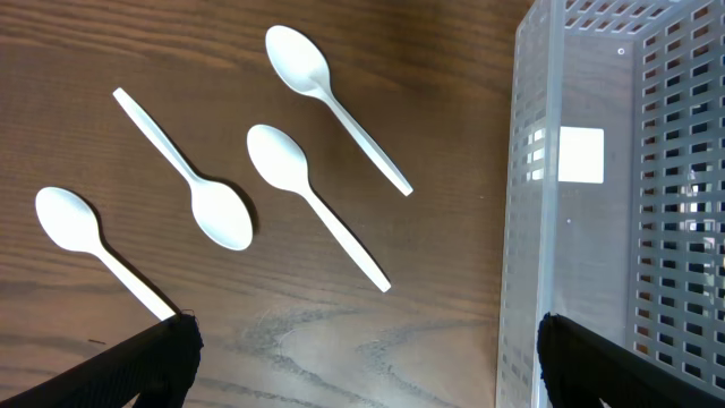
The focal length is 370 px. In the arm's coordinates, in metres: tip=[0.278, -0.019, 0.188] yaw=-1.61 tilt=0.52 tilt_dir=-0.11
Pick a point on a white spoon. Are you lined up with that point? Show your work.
White spoon: pixel (275, 152)
Going straight down, the gripper lands at: (353, 263)
Offset right in the picture ≈ -0.063 m
Offset up in the picture ≈ 0.088 m
Picture right, in the arm's axes = (cos(yaw), sin(yaw)) = (cos(-1.61), sin(-1.61)) = (-0.039, -0.999)
Picture up, in the arm's axes = (-sin(yaw), cos(yaw)) = (0.999, -0.039)
Move = offset right × picture right + offset up × picture up = -0.063 × (-0.039, -0.999) + 0.088 × (0.999, -0.039) = (0.090, 0.060) m
Target = tip + move = (0.278, -0.019) + (0.090, 0.060) = (0.368, 0.041) m
Distance to move = √(0.090² + 0.060²) = 0.108 m
Lined up (within 0.02 m)? 0.108 ≥ 0.02, so no
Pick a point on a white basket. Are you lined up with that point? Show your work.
White basket: pixel (615, 247)
Going straight down, the gripper lands at: (353, 263)
Offset right in the picture ≈ 0.214 m
Offset up in the picture ≈ 0.014 m
Picture right, in the arm's axes = (cos(yaw), sin(yaw)) = (cos(-1.61), sin(-1.61)) = (-0.039, -0.999)
Picture up, in the arm's axes = (-sin(yaw), cos(yaw)) = (0.999, -0.039)
Move = offset right × picture right + offset up × picture up = 0.214 × (-0.039, -0.999) + 0.014 × (0.999, -0.039) = (0.006, -0.214) m
Target = tip + move = (0.278, -0.019) + (0.006, -0.214) = (0.284, -0.233) m
Distance to move = √(0.006² + (-0.214)²) = 0.214 m
Lined up (within 0.02 m)? 0.214 ≥ 0.02, so no
